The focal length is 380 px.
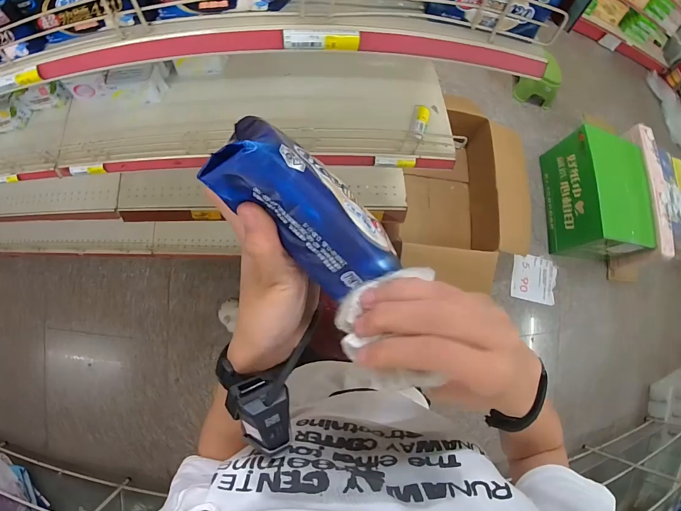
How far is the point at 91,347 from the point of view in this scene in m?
1.23

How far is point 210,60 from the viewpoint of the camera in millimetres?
603

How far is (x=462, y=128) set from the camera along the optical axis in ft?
5.02

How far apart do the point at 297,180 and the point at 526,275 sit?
167.2 cm

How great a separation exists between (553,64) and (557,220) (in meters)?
0.76

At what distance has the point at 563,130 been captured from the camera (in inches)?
70.05

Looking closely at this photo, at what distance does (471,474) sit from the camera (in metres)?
0.25

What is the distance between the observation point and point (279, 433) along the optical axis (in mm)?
239

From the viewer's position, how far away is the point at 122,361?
4.097 feet

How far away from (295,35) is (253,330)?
0.957 feet

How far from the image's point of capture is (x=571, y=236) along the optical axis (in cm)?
150.8

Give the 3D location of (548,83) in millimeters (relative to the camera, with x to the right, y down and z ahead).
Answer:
(1142, -834, 1574)

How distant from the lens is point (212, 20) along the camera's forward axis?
0.32 meters

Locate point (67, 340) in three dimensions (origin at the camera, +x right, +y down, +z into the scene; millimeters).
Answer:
(-1098, 375, 1215)

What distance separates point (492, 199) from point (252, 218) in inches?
53.45

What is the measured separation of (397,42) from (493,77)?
1708mm

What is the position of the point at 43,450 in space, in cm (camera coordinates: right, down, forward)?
(-125.7, 93.1, 111.7)
